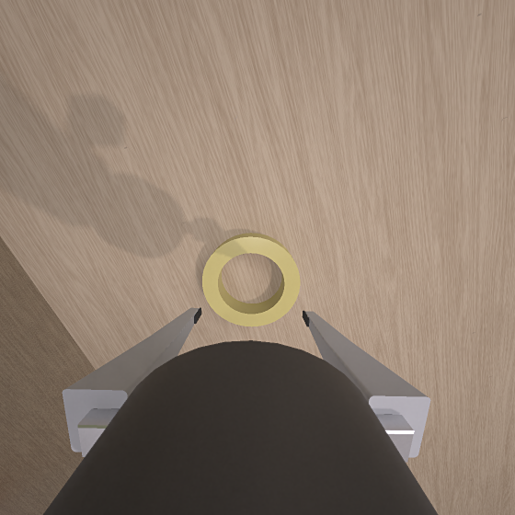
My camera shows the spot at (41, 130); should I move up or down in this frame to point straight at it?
up

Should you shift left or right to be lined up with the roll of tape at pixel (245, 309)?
left

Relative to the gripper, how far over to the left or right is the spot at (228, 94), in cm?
left: 2

